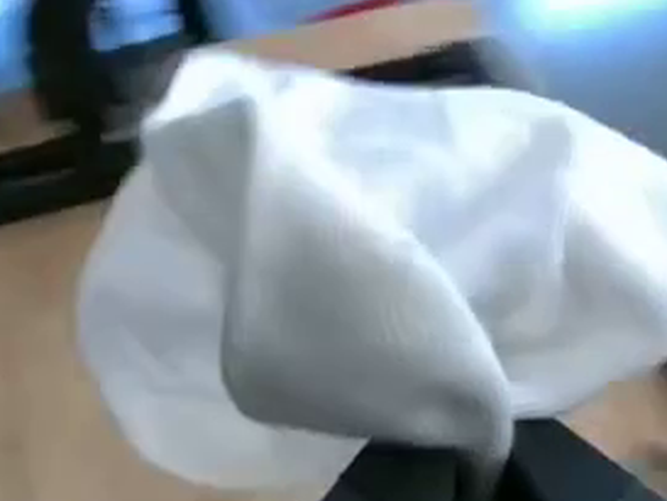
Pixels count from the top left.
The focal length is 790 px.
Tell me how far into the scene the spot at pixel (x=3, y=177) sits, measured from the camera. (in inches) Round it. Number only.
28

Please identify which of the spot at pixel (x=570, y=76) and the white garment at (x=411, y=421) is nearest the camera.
white garment at (x=411, y=421)

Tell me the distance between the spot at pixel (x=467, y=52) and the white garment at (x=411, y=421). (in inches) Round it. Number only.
30

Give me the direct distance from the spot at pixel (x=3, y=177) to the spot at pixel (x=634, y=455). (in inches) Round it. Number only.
23

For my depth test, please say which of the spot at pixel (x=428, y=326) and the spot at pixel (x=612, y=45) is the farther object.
spot at pixel (x=612, y=45)

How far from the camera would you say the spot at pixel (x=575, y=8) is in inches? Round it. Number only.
91

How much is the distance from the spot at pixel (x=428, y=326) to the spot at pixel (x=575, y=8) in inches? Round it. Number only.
97

